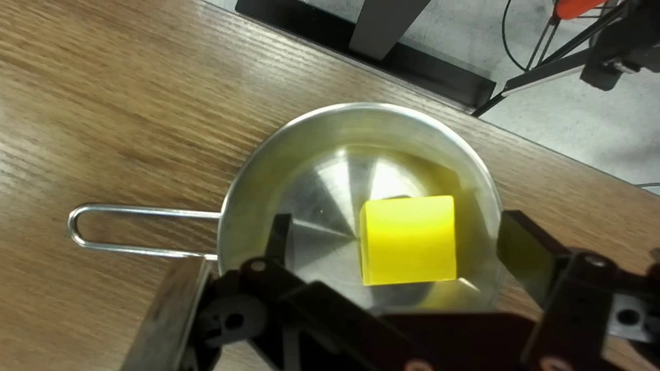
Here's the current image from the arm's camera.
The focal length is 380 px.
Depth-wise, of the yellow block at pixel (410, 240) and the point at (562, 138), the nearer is the yellow block at pixel (410, 240).
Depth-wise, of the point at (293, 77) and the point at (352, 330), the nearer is the point at (352, 330).
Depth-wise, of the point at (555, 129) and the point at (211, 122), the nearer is the point at (211, 122).
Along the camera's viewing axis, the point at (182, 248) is 19.7 centimeters out.
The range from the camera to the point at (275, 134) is 17.4 centimeters.
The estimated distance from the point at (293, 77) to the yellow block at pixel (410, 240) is 10.0 centimeters.
